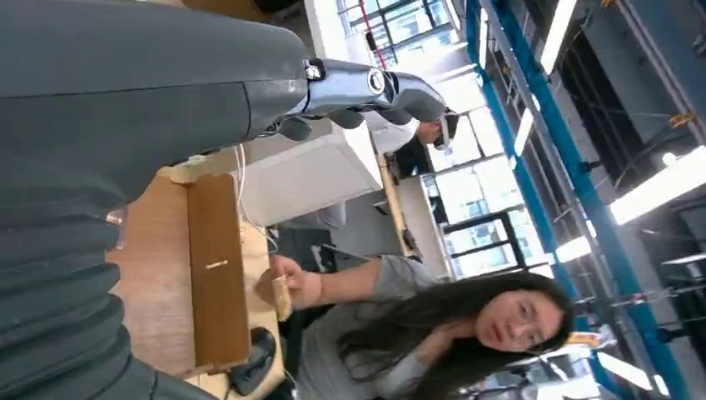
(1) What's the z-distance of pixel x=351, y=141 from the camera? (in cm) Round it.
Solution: 51 centimeters
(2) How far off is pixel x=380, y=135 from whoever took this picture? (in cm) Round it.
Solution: 167 centimeters
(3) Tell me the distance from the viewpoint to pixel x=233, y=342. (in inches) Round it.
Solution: 13 inches
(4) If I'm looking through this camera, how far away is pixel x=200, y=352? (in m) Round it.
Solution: 0.34 meters
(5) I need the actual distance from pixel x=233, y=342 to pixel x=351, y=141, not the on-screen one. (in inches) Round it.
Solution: 12 inches
